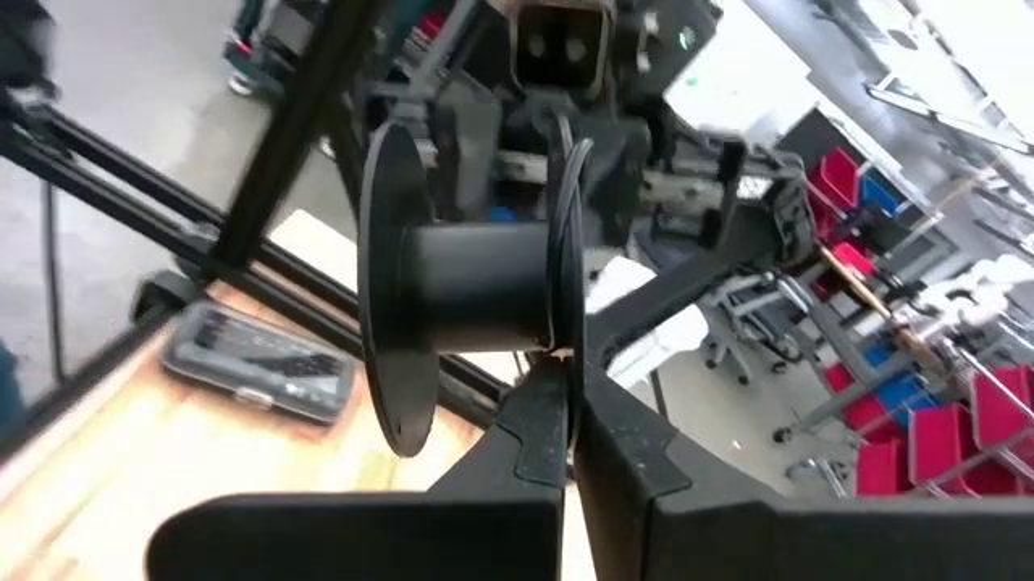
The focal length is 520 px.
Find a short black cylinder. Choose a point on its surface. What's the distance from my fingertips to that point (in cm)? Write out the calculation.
Where the fingertips would meet: at (570, 382), depth ≈ 10.9 cm
Short black cylinder: at (472, 299), depth ≈ 11.0 cm
Forward = object depth - fingertip depth = 11.0 - 10.9 = 0.1 cm
Right of the fingertips ≈ -2.0 cm
Down from the fingertips ≈ -1.7 cm
Straight-line distance = √(forward² + right² + down²) = √(0.1² + (-2.0)² + (-1.7)²) = 2.6 cm
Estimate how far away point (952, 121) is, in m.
4.17
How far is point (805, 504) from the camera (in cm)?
3.5
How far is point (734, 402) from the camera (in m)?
3.29
